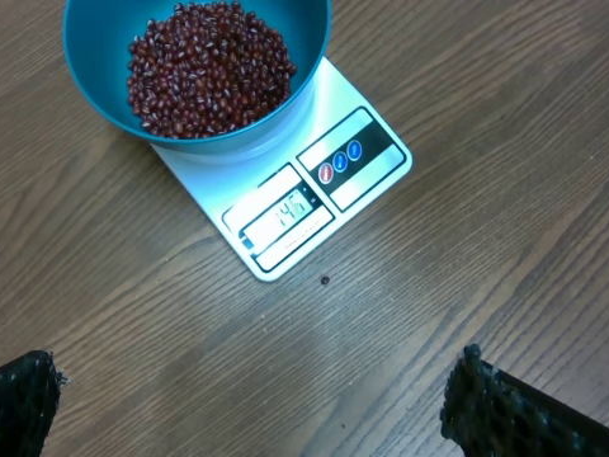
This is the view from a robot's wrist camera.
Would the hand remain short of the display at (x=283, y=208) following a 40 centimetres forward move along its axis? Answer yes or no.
no
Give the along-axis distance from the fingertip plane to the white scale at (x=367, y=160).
23.5 centimetres
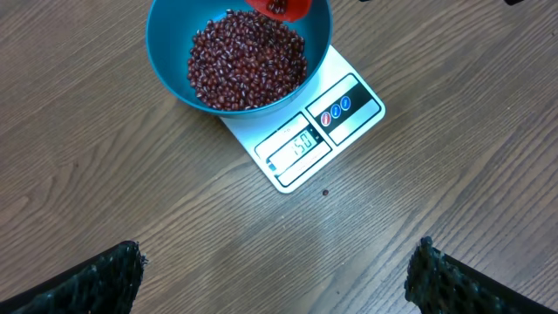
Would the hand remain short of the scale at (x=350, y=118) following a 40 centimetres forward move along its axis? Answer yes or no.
no
